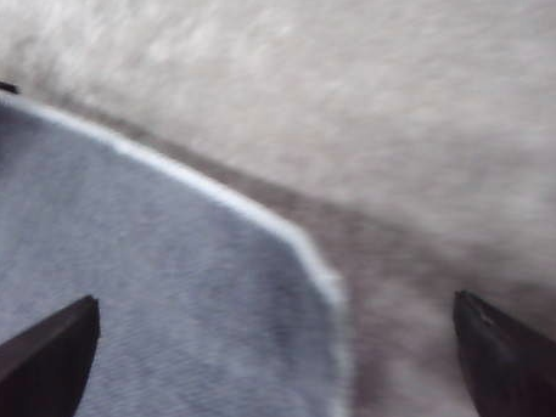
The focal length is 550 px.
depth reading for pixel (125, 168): 21 centimeters
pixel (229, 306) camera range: 17 centimeters
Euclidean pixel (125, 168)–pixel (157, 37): 5 centimeters
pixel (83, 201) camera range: 23 centimeters
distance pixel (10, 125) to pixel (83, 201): 6 centimeters
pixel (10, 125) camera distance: 26 centimeters
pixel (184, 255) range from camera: 19 centimeters
